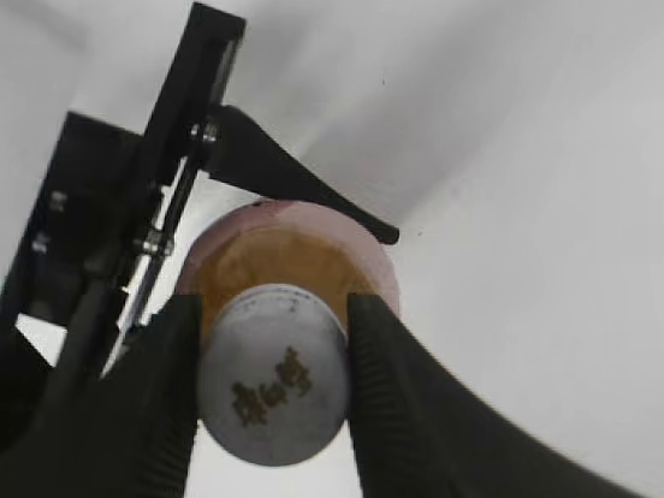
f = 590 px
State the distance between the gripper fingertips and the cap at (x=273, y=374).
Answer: 0.021m
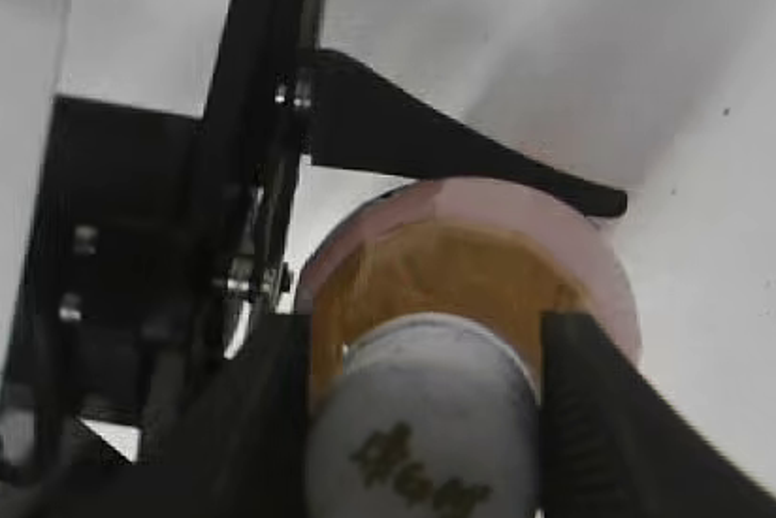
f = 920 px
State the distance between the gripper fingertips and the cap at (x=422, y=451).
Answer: 0.019m
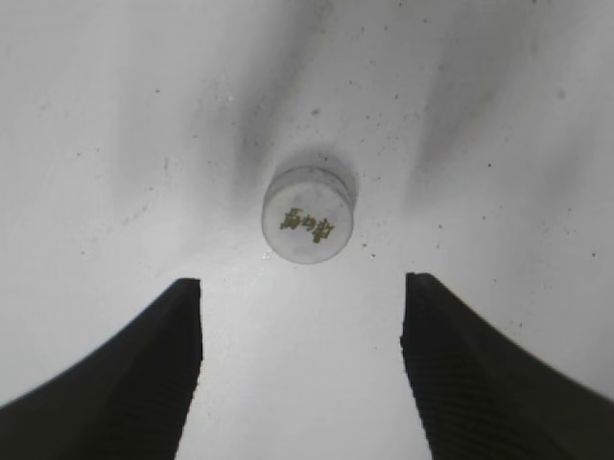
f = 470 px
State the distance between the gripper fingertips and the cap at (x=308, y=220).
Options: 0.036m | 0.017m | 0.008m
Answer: 0.036m
